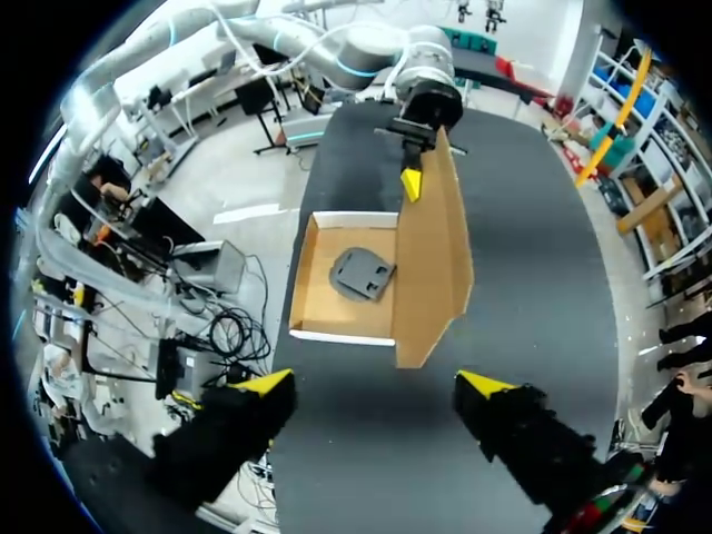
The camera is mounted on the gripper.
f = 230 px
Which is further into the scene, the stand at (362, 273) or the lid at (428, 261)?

The farther one is the stand.

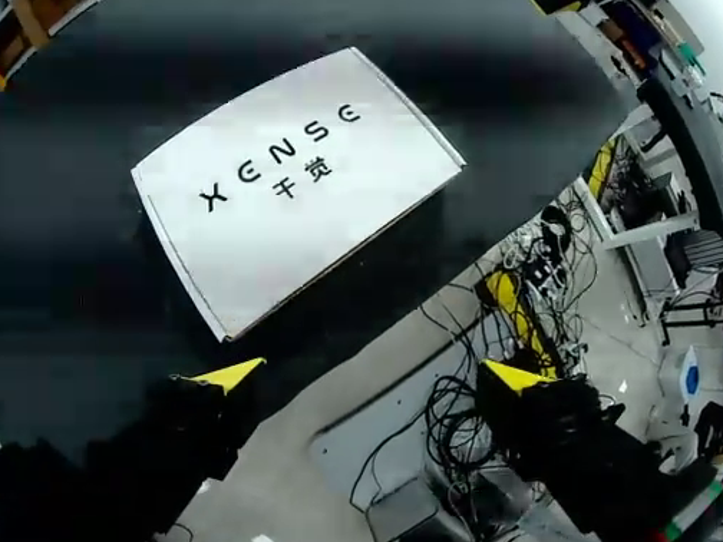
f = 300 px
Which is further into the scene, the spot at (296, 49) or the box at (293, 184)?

The farther one is the spot at (296, 49).

